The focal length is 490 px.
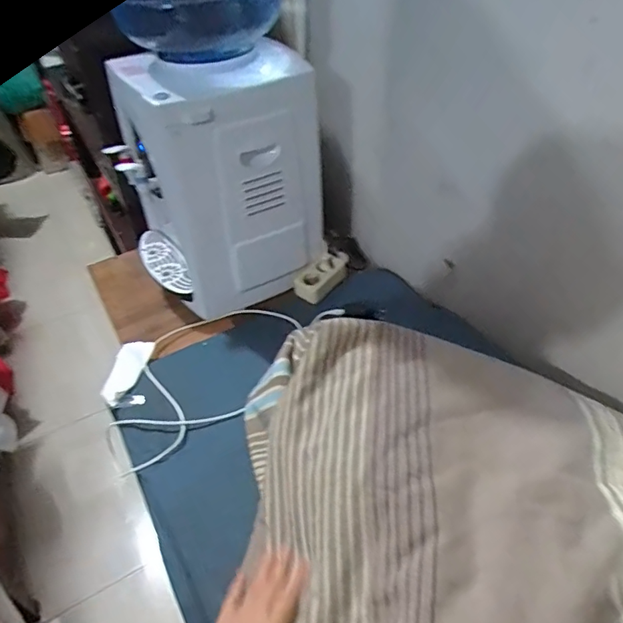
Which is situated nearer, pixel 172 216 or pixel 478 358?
pixel 478 358

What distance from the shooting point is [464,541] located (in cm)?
48.6

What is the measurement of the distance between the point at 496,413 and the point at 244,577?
357 mm

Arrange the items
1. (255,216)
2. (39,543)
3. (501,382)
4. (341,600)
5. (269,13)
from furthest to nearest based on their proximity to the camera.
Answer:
(39,543) → (255,216) → (269,13) → (501,382) → (341,600)

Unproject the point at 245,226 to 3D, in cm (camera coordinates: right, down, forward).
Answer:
(-11.9, -15.3, 87.9)

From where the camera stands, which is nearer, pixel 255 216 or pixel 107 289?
pixel 255 216

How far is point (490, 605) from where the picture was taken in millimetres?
437

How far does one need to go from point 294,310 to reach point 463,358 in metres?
0.42

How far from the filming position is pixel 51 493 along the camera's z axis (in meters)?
1.62

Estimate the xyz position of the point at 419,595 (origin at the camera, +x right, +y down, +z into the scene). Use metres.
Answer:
(0.101, 0.266, 0.455)

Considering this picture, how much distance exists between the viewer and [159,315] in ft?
3.32

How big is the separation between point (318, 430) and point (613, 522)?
0.32 metres

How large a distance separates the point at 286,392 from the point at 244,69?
52.9 centimetres

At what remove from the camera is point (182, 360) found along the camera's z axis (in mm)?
912

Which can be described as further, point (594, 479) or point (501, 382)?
point (501, 382)

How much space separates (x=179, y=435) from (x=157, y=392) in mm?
99

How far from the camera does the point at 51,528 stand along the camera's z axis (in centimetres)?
163.8

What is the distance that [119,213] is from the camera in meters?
1.91

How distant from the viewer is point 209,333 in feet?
3.06

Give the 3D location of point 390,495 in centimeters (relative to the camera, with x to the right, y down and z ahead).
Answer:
(8.6, 20.0, 52.7)

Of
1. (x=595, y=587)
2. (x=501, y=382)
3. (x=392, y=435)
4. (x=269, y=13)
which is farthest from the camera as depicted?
(x=269, y=13)

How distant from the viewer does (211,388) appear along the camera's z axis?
925mm

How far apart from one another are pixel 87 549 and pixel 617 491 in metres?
1.69
